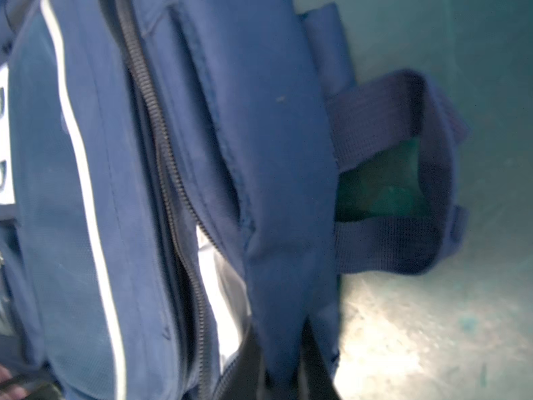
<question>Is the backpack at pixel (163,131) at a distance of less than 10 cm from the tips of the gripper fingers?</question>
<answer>Yes.</answer>
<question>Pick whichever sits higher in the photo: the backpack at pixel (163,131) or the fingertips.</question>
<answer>The backpack at pixel (163,131).</answer>
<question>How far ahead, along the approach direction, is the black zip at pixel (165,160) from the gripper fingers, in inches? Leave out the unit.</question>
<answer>0.7</answer>
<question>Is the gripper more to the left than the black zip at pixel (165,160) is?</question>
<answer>No.</answer>
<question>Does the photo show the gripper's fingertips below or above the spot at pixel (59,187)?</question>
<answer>Below.</answer>
